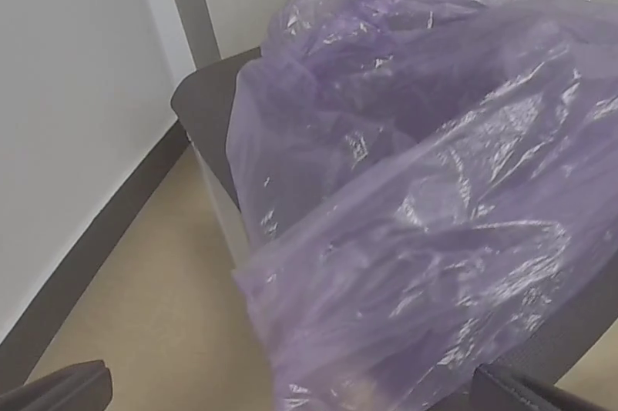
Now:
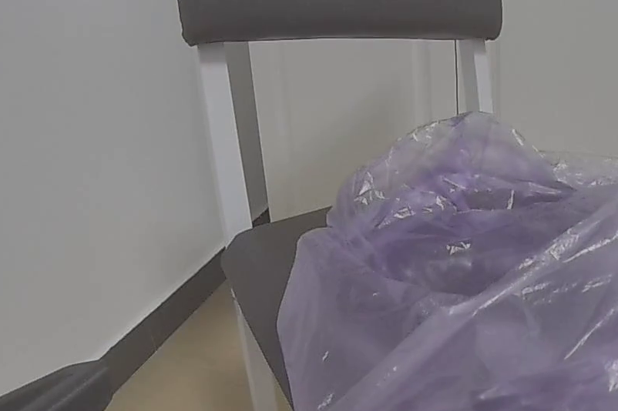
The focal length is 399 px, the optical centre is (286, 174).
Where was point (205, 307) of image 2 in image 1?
[176, 168]
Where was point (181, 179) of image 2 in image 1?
[133, 48]
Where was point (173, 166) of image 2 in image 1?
[123, 36]
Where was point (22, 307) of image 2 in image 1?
[5, 195]
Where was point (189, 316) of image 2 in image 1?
[163, 178]
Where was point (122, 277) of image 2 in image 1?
[92, 150]
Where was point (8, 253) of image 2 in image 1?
out of view
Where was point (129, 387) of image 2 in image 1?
[118, 251]
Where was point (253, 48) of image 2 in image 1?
out of view
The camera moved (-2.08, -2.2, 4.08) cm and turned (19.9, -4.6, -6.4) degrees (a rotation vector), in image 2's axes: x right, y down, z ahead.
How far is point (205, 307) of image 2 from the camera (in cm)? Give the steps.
Match in image 1: (176, 168)
Lens distortion: small
Corrected for the turn = (176, 168) rotated by (-19.9, 4.6, 6.4) degrees = (199, 299)
Parallax in y = 299 - 307 = -8 px, too small to triangulate
Estimated depth ≈ 98.8 cm
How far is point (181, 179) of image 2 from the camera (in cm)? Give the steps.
Match in image 1: (133, 48)
Lens distortion: too large to triangulate
Estimated depth ≈ 92.3 cm
